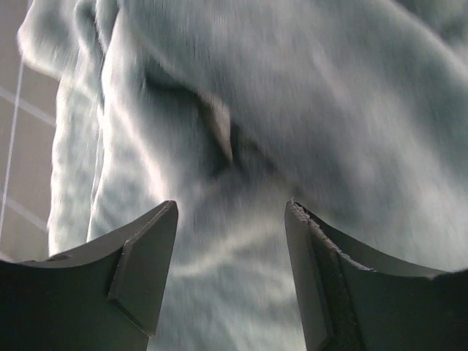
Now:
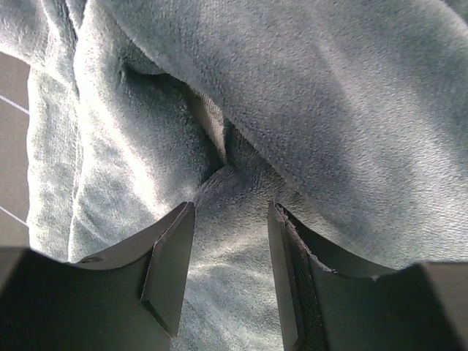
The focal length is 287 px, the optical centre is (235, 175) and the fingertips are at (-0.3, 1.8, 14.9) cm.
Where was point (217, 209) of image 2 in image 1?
[224, 204]
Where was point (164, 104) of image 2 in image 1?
[179, 112]
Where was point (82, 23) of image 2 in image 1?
[109, 42]
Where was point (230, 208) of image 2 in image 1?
[236, 205]
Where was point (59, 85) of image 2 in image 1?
[85, 100]
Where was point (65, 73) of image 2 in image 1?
[91, 88]
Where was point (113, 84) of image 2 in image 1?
[134, 94]
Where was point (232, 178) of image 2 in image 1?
[238, 178]
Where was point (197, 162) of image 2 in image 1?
[206, 164]
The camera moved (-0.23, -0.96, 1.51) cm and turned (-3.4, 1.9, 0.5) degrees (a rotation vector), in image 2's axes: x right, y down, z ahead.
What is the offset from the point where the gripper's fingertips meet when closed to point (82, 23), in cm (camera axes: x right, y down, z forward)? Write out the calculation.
Same point in image 1: (109, 42)
Lens distortion: small
With the camera's turn undone = (109, 42) rotated by (3.4, -1.9, -0.5) degrees = (92, 20)
Parallax in x = 92 - 82 = 10 px
Pixels from centre = 92 - 235 = -143 px
Depth = (focal length · move right - pixels from centre · move ahead) / parallax = (287 · (-0.23) - (-143) · 1.51) / 10 = (-66.01 - (-215.93)) / 10 = 149.92 / 10 = 15.0 cm
Right of the camera ≈ -8.1 cm
Down from the camera ≈ -8.1 cm
Offset = (right, down, depth) - fingertips = (-8.1, -8.1, 15.0) - (-0.3, 1.8, 14.9) = (-7.8, -9.9, 0.1) cm
Between the fingers? no
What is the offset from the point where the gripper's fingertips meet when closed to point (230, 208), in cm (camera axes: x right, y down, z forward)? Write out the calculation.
Same point in image 1: (236, 205)
Lens distortion: small
With the camera's turn undone = (236, 205) rotated by (3.4, -1.9, -0.5) degrees = (227, 188)
Parallax in y = 188 - 208 = -20 px
Pixels from centre = 188 - 175 = 13 px
Depth = (focal length · move down - pixels from centre · move ahead) / parallax = (287 · (-0.96) - 13 · 1.51) / (-20) = (-275.52 - 19.63) / (-20) = -295.15 / (-20) = 14.8 cm
Right of the camera = (x - centre x) · depth / focal length = (230 - 235) · 14.8 / 287 = -0.3 cm
Down from the camera = (y - centre y) · depth / focal length = (208 - 175) · 14.8 / 287 = 1.7 cm
Offset = (right, down, depth) - fingertips = (-0.3, 1.7, 14.8) - (-0.3, 1.8, 14.9) = (0.0, -0.1, -0.1) cm
Between the fingers? yes
